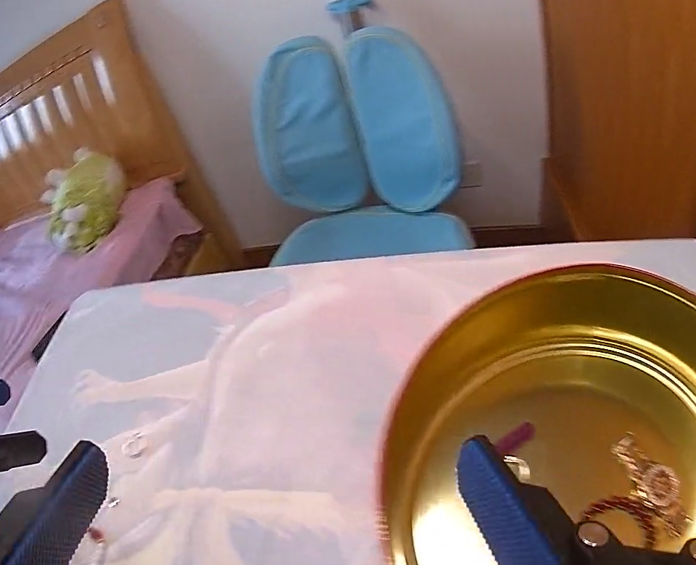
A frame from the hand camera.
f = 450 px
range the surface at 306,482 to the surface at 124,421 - 0.194 m
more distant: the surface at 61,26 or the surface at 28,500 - the surface at 61,26
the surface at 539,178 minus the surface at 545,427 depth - 0.970 m
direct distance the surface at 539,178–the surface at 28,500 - 1.399 m
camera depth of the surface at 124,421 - 0.363 m
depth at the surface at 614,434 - 0.258 m
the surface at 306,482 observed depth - 0.292 m
